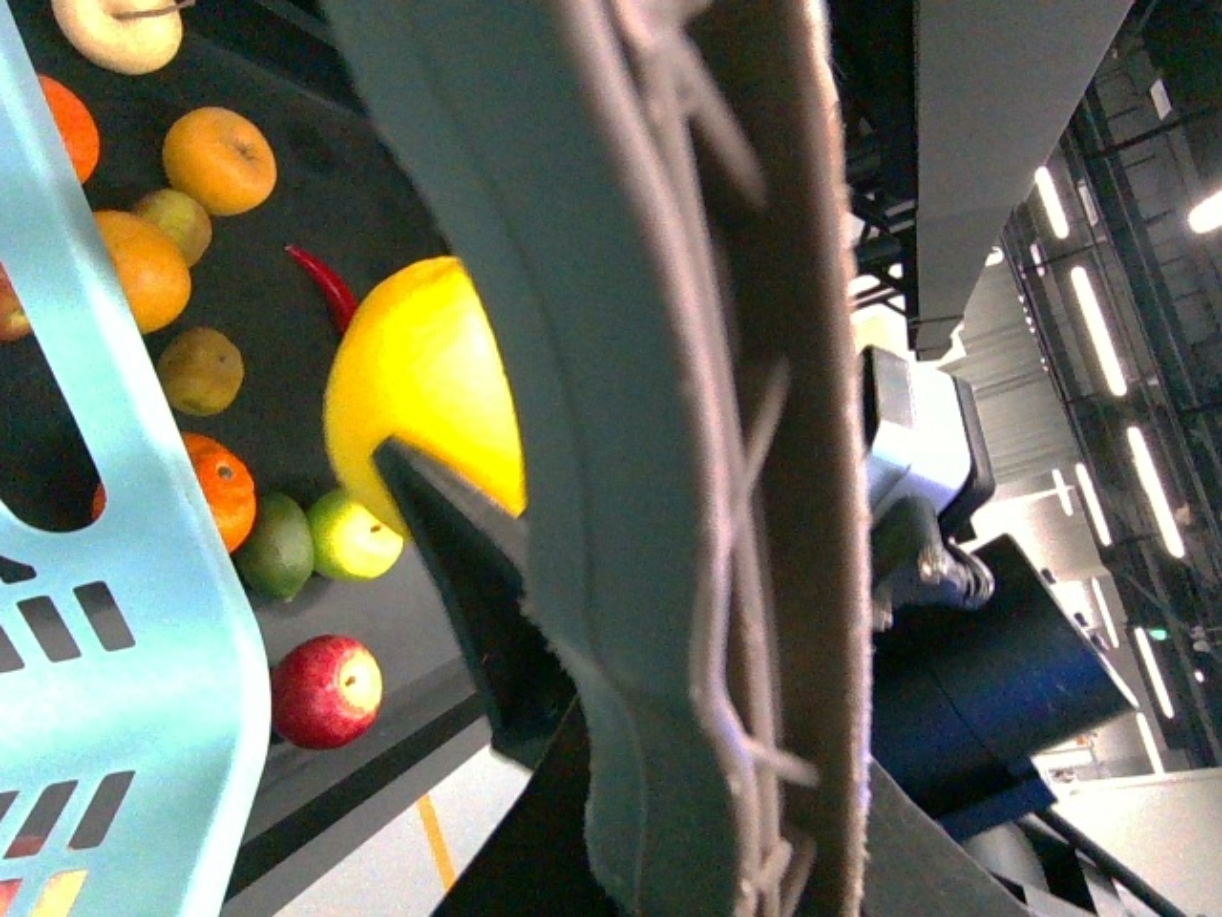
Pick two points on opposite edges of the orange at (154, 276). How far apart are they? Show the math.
Real size ≈ 7.0 cm
Opposite edges: (129, 214), (172, 320)
Apparent size = sqrt((172 - 129)^2 + (320 - 214)^2) = 114 px
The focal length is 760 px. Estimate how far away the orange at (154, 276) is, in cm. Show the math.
Distance = focal length * real size / apparent size = 760 * 7.0 / 114 = 46.7 cm
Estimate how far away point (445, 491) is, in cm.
15.6
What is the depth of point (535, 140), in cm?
4.3
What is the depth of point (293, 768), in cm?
54.8
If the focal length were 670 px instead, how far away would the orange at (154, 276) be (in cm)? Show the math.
Distance = focal length * real size / apparent size = 670 * 7.0 / 114 = 41.1 cm
